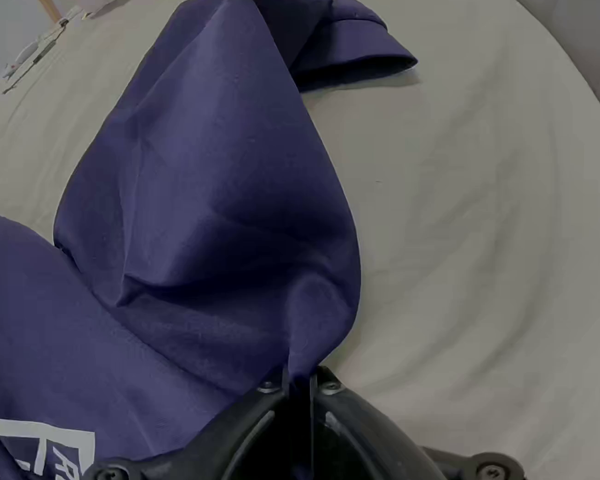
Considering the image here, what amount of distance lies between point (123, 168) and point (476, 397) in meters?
0.241

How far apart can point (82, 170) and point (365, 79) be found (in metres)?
0.211

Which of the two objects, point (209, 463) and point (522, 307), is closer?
point (209, 463)

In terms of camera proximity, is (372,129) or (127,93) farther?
(127,93)

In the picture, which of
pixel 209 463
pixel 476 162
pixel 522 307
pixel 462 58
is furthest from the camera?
pixel 462 58

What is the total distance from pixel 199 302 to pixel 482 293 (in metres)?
0.130

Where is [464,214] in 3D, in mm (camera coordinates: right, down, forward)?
(72, -12, 101)

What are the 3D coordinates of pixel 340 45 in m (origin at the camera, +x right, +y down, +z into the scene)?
(0.022, -0.108, 0.119)

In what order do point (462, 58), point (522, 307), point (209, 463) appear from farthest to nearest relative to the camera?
point (462, 58)
point (522, 307)
point (209, 463)

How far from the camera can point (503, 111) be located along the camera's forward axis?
12.0 cm

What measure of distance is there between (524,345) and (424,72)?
16.1 centimetres

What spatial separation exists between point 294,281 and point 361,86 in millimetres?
109

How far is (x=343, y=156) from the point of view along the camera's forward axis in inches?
4.41

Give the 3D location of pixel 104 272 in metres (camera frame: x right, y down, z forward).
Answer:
(-0.133, 0.020, 0.146)

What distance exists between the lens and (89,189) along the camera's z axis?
15.2 centimetres

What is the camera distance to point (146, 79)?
14.8cm

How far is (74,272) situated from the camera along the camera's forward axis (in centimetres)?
15.1

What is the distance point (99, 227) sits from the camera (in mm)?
150

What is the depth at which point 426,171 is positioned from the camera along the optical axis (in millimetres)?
108

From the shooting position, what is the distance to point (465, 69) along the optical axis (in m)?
0.132

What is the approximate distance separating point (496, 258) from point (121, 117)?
0.802 feet

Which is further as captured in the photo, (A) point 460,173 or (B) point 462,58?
(B) point 462,58

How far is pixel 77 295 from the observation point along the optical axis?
0.147 metres
